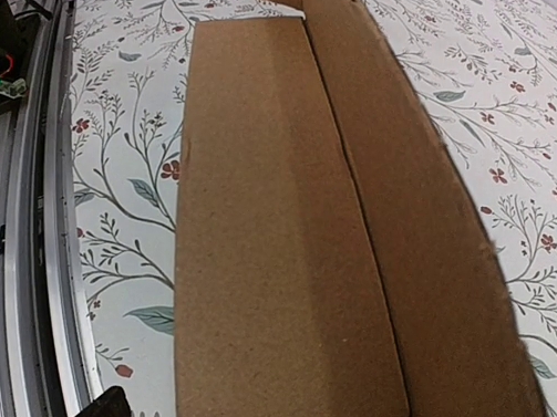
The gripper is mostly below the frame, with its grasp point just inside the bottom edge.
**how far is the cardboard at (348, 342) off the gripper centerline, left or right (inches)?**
right by 0.6in

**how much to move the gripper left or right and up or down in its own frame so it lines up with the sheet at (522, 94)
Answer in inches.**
right by 9.1in, up by 2.7in

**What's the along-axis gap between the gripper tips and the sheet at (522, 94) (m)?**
0.240m

